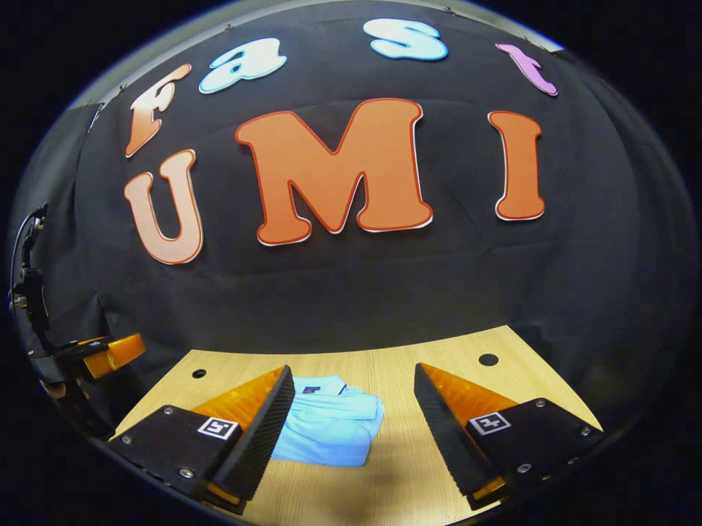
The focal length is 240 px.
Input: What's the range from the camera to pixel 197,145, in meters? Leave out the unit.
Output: 0.341
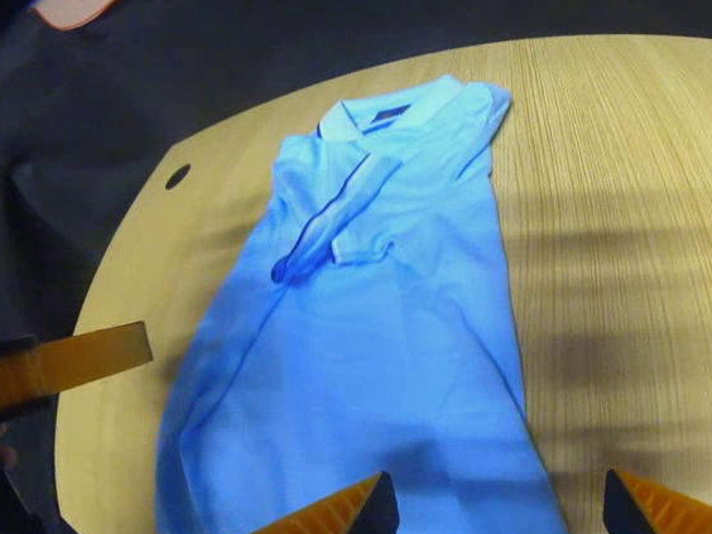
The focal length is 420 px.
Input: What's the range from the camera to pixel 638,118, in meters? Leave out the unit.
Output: 0.258
